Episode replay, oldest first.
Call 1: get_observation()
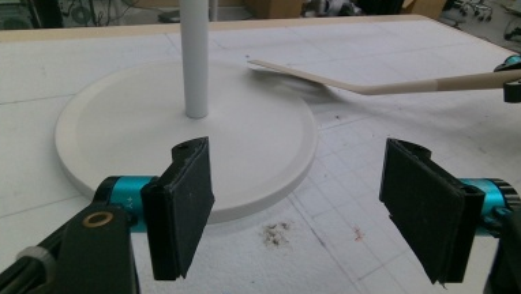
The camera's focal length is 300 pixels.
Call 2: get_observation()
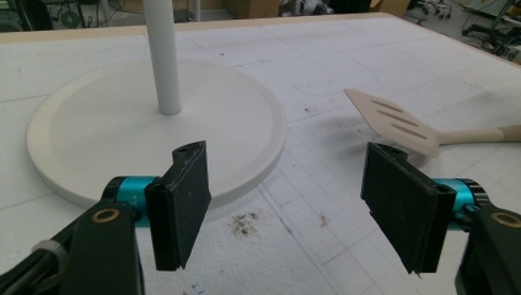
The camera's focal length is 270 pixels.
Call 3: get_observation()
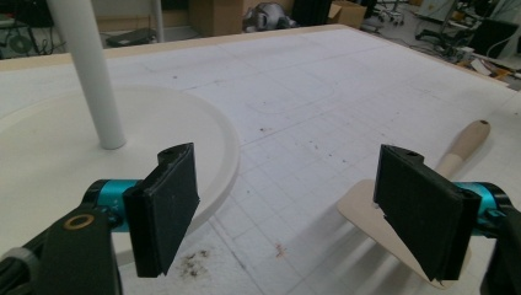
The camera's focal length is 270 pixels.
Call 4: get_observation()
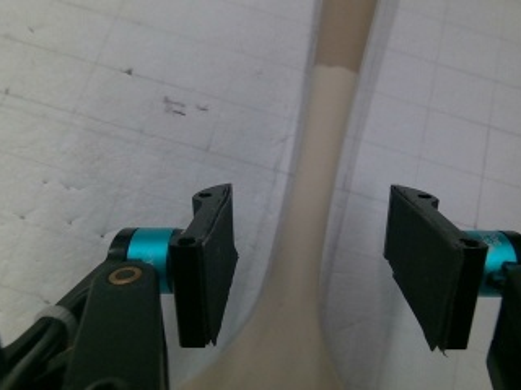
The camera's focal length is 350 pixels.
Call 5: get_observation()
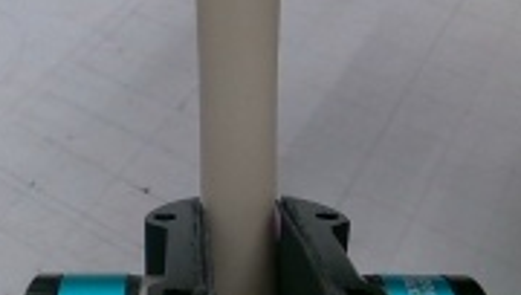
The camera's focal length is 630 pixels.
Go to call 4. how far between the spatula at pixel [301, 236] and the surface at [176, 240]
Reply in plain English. The vector from the spatula at pixel [301, 236] to the surface at [176, 240] has a length of 2.1 inches.
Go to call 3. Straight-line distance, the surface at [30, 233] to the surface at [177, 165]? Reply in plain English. In the real scene, the surface at [30, 233] and the surface at [177, 165] are separated by 5.5 inches, point to point.
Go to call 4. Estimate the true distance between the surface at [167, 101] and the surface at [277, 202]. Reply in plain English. Between the surface at [167, 101] and the surface at [277, 202], the distance is 2.1 inches.
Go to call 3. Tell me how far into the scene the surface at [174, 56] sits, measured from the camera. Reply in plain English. The camera sees the surface at [174, 56] at a depth of 16.2 inches.
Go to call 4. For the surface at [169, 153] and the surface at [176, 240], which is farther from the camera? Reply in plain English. When the surface at [169, 153] and the surface at [176, 240] are compared by camera distance, the farther is the surface at [169, 153].
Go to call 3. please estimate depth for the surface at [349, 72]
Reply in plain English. The camera depth at the surface at [349, 72] is 17.7 inches.
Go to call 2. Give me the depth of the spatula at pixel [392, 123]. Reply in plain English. The range from the camera to the spatula at pixel [392, 123] is 9.0 inches.
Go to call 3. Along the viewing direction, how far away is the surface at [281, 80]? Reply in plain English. The camera depth at the surface at [281, 80] is 15.2 inches.
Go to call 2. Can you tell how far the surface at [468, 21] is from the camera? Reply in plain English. The depth of the surface at [468, 21] is 146.7 inches.
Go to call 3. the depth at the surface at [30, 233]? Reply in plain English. Measured from the camera, the surface at [30, 233] is 6.1 inches away.
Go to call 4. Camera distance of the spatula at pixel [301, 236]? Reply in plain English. Measured from the camera, the spatula at pixel [301, 236] is 4.6 inches away.
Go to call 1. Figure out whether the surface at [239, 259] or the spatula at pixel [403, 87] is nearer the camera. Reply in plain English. Depth-wise, of the spatula at pixel [403, 87] and the surface at [239, 259], the nearer is the surface at [239, 259].
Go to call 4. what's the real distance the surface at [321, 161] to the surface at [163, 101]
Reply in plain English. The Euclidean distance from the surface at [321, 161] to the surface at [163, 101] measures 2.3 inches.
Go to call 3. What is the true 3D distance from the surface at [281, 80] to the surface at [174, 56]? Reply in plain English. distance from the surface at [281, 80] to the surface at [174, 56] is roughly 6.8 inches
